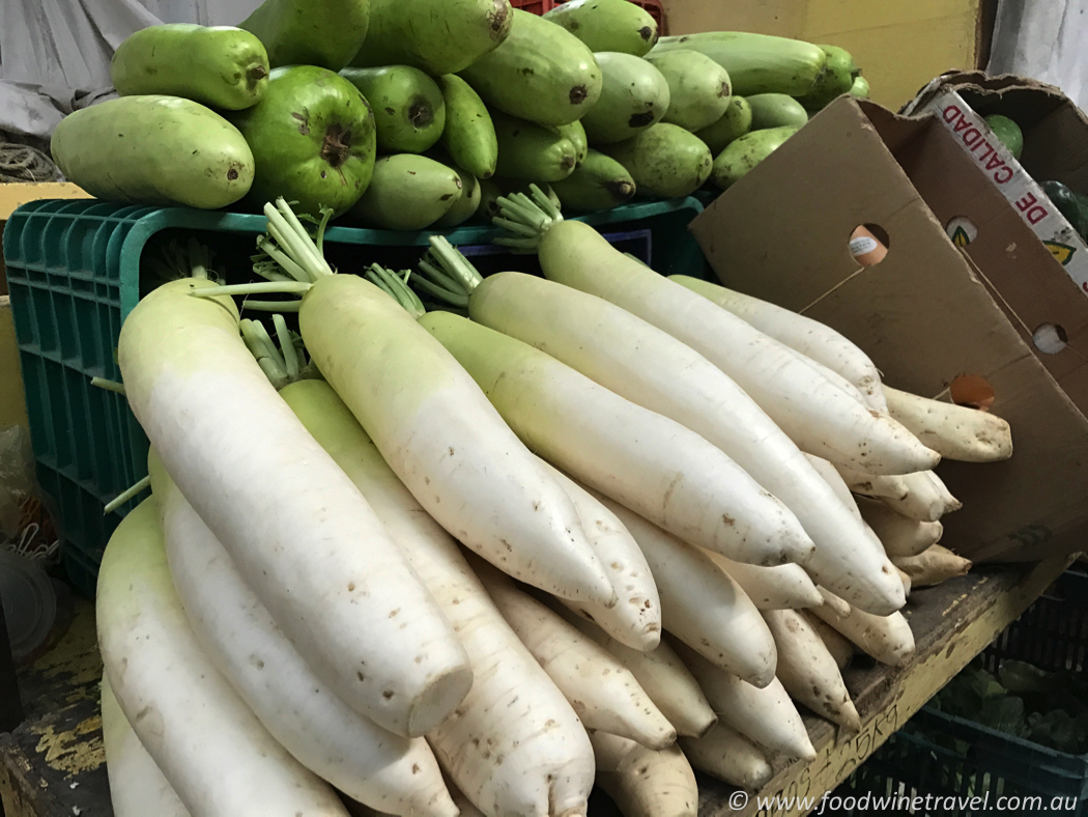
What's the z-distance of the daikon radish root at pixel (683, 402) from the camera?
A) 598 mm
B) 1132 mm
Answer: A) 598 mm
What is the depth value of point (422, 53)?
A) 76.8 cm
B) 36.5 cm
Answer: A) 76.8 cm
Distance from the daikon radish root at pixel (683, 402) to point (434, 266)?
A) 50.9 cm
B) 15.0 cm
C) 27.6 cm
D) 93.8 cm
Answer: C) 27.6 cm
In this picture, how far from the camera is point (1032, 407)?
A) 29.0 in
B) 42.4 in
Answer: A) 29.0 in
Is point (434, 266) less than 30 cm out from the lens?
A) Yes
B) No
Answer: B) No
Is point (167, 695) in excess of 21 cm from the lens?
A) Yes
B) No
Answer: A) Yes
